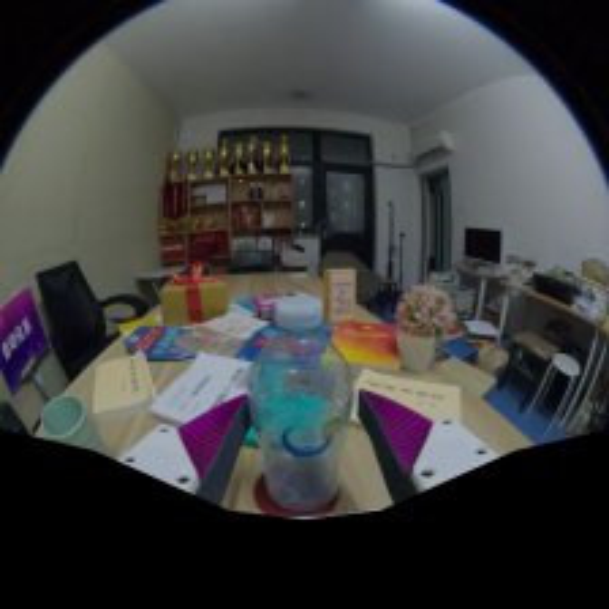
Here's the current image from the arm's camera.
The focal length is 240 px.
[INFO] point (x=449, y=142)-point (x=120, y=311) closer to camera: point (x=120, y=311)
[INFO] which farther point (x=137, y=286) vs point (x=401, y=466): point (x=137, y=286)
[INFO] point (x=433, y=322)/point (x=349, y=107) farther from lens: point (x=349, y=107)
